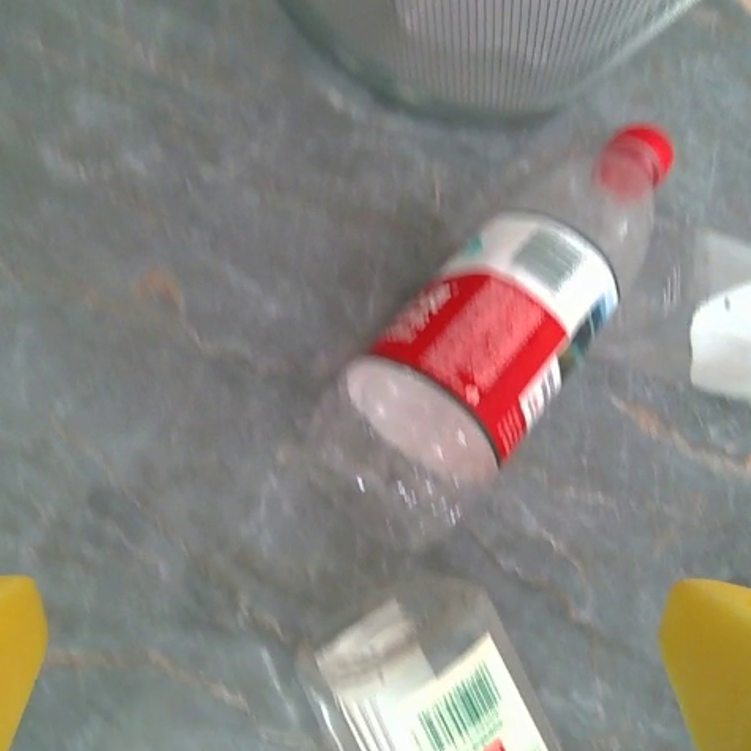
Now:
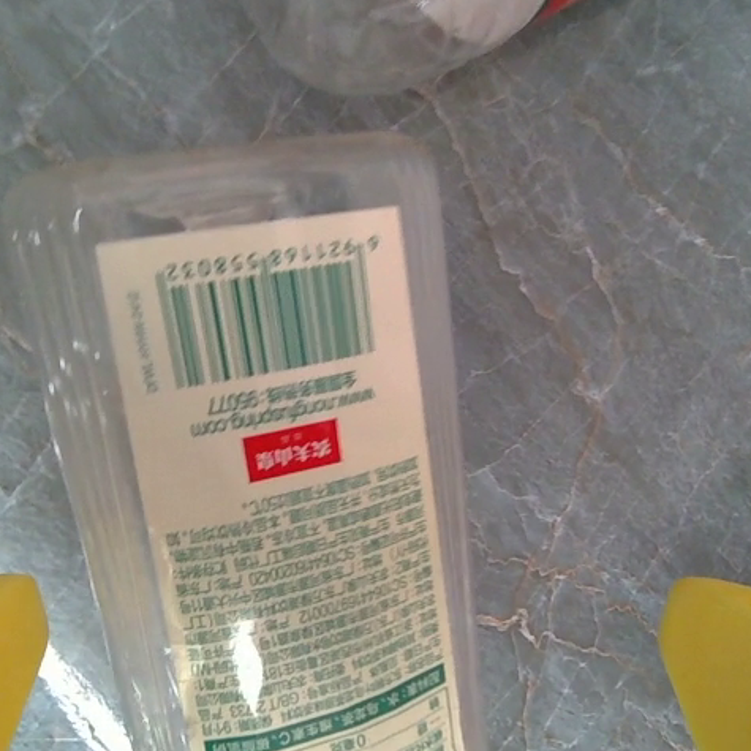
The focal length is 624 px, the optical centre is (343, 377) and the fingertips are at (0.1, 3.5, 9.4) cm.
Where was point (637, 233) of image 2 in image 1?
[567, 511]
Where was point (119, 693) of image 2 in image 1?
out of view
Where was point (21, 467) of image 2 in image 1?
out of view
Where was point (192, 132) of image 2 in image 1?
[322, 571]
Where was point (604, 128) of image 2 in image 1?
[525, 466]
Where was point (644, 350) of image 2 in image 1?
[600, 576]
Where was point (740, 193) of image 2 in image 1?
[610, 461]
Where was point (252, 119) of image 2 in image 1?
[351, 550]
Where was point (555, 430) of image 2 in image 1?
[571, 646]
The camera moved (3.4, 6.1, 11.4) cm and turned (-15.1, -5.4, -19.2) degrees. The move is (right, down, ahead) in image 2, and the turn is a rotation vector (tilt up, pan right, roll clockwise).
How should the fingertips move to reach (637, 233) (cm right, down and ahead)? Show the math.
In image 1: (567, 511)
Lens distortion: small
With the camera's turn undone = (567, 511) rotated by (15.1, 5.4, 19.2) degrees = (595, 425)
Parallax in y = 425 - 233 = 192 px
Pixels from centre = 425 - 377 = 48 px
Depth = (focal length × move down - pixels from centre × move ahead) / parallax = (624 × 6.1 - 48 × 11.4) / 192 = (3806.4 - 547.2) / 192 = 3259.2 / 192 = 17.0 cm
Right of the camera = (x - centre x) × depth / focal length = (637 - 343) × 17.0 / 624 = 8.0 cm
Down from the camera = (y - centre y) × depth / focal length = (233 - 377) × 17.0 / 624 = -3.9 cm
Offset = (right, down, depth) - fingertips = (8.0, -3.9, 17.0) - (0.1, 3.5, 9.4) = (7.9, -7.4, 7.6) cm
Is that point where the fingertips would close? no
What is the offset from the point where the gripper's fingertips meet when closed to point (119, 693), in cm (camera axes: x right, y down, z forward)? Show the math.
In image 1: out of view, so can't triangulate
Depth ≈ 14.7 cm
Right of the camera = (x - centre x) × depth / focal length = (119 - 343) × 14.7 / 624 = -5.3 cm
Down from the camera = (y - centre y) × depth / focal length = (693 - 377) × 14.7 / 624 = 7.4 cm
Offset = (right, down, depth) - fingertips = (-5.3, 7.4, 14.7) - (0.1, 3.5, 9.4) = (-5.4, 3.9, 5.3) cm
Is that point where the fingertips would close? no
